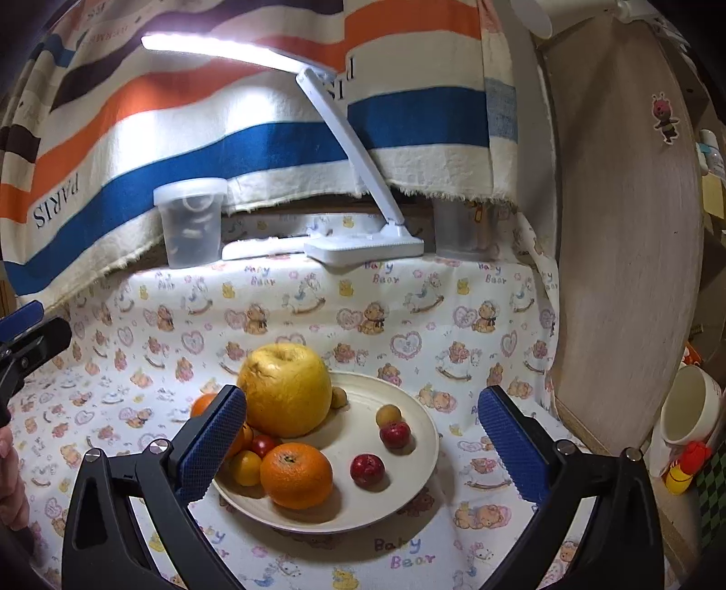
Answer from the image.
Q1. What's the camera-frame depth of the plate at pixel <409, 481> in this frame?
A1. ~6.9 inches

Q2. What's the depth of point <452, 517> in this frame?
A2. ~5.9 inches

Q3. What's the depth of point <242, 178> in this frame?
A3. ~12.1 inches

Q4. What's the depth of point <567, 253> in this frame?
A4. ~10.5 inches

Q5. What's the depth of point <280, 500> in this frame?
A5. ~5.6 inches

